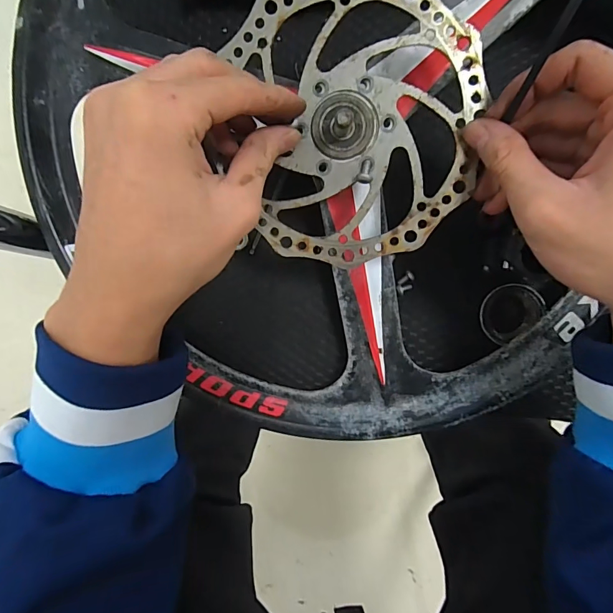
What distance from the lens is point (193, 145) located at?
0.15m

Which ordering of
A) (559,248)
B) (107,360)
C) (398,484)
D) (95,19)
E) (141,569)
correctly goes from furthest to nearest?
(398,484)
(95,19)
(141,569)
(559,248)
(107,360)

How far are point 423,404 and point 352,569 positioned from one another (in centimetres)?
69.7

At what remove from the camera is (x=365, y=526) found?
2.743 ft

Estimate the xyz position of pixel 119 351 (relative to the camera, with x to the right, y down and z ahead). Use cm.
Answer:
(-7.5, 1.7, 16.0)

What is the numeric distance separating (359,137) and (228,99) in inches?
3.41

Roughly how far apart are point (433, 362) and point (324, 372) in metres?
0.08

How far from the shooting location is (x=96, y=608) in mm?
185

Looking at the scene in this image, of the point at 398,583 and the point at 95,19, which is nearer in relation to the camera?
the point at 95,19

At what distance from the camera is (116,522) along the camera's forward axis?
176mm

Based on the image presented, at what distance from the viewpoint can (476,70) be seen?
0.669 ft

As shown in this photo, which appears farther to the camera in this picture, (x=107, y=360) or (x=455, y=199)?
(x=455, y=199)

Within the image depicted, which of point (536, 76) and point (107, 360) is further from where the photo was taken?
point (536, 76)

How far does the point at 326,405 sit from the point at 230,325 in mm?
94

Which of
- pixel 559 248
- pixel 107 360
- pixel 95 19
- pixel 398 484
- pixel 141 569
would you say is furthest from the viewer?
pixel 398 484

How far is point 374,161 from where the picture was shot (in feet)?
0.72

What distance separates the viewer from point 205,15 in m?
0.28

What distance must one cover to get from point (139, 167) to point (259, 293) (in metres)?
0.17

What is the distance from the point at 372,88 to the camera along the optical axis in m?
0.21

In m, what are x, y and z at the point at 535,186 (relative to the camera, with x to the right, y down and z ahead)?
(0.102, -0.054, 0.181)

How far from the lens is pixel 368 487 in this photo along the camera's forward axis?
2.723 ft

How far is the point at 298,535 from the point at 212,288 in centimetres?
71.0

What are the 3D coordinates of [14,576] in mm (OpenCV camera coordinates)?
(-112, 102, 159)
